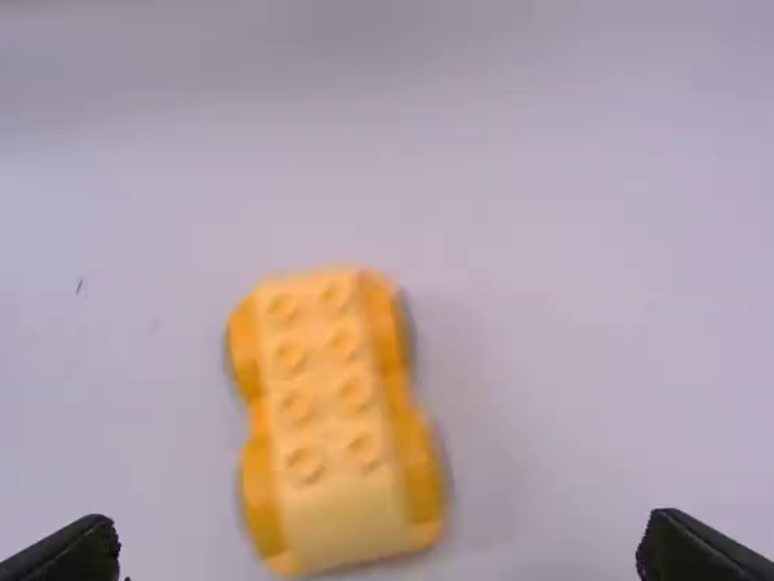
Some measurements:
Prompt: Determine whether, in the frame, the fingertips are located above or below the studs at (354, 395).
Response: below

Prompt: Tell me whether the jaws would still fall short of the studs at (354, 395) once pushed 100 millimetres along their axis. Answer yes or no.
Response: no

